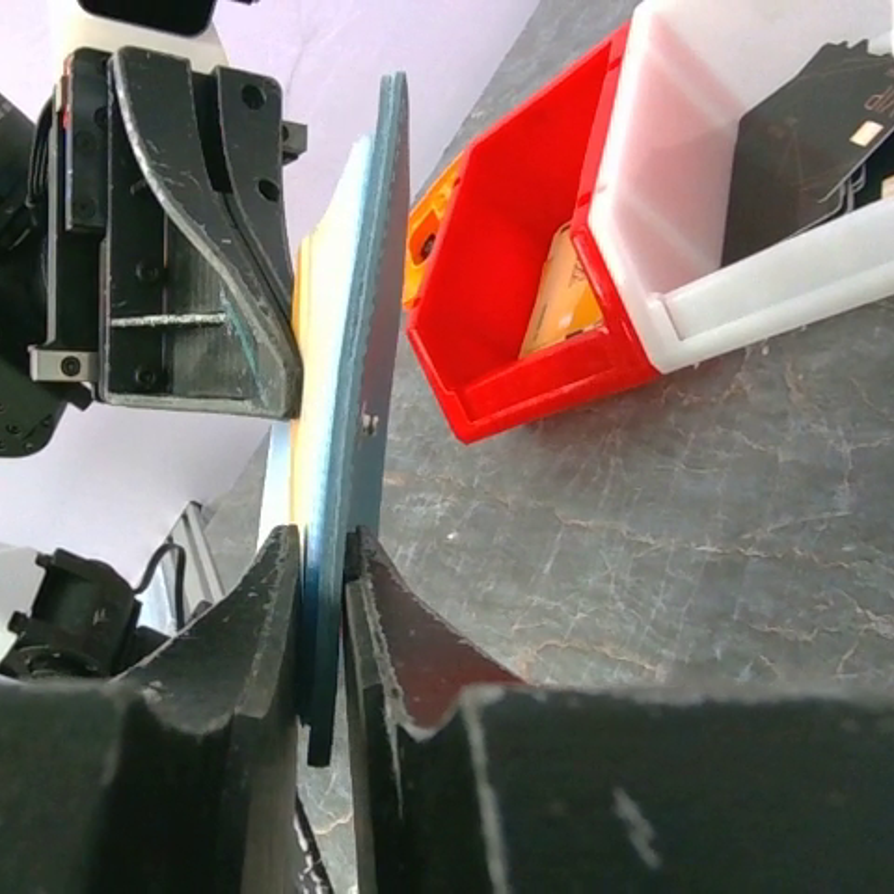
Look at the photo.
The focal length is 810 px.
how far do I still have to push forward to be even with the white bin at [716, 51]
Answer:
11.6 in along the approach axis.
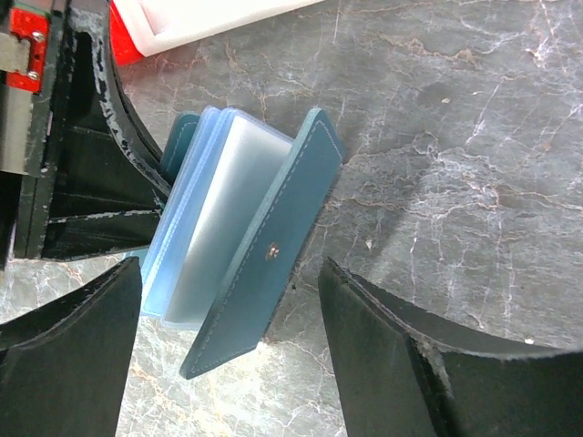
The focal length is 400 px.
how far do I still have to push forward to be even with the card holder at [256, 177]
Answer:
1.5 in along the approach axis.
